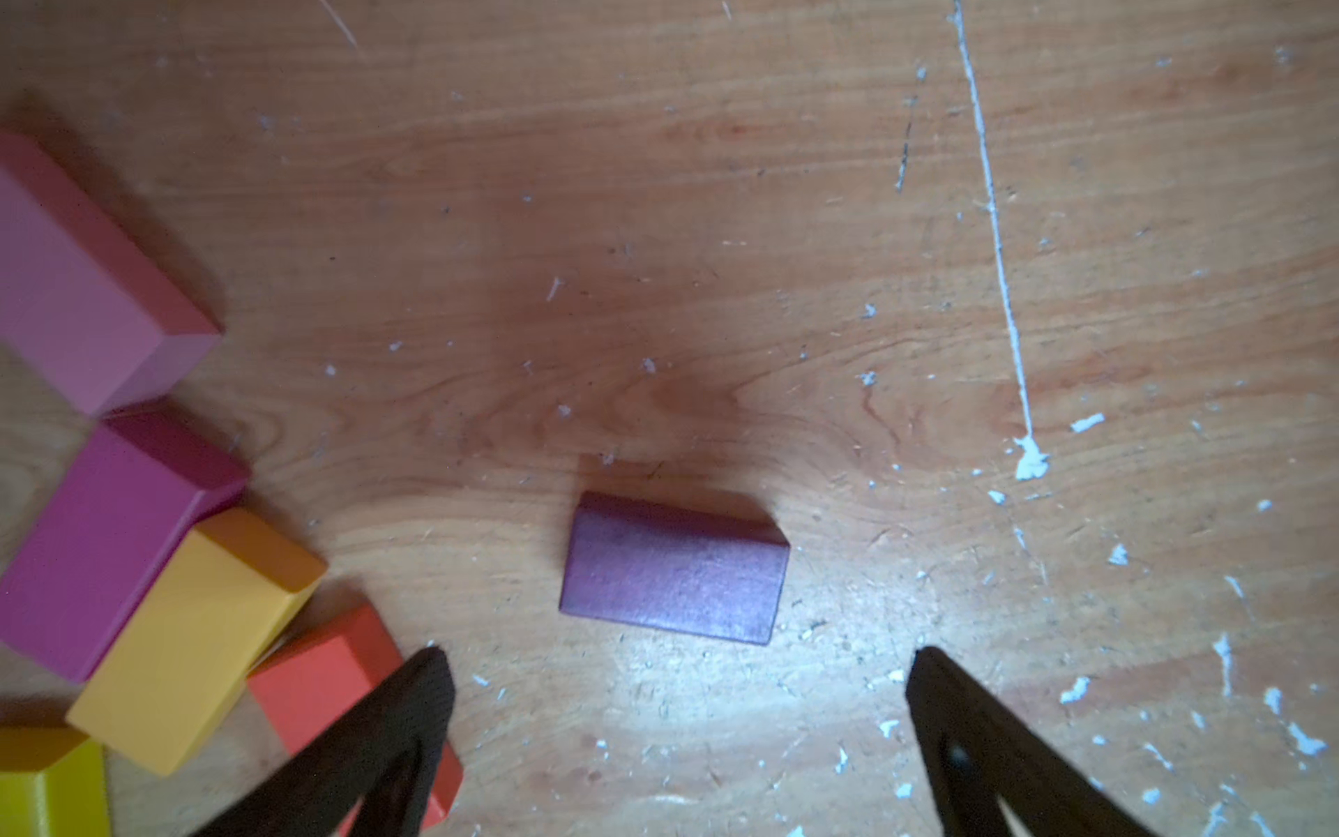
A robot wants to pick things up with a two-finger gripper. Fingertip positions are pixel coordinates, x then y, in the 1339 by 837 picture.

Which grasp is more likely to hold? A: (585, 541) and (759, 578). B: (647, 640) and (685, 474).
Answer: B

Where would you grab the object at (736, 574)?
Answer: [[657, 648], [690, 468]]

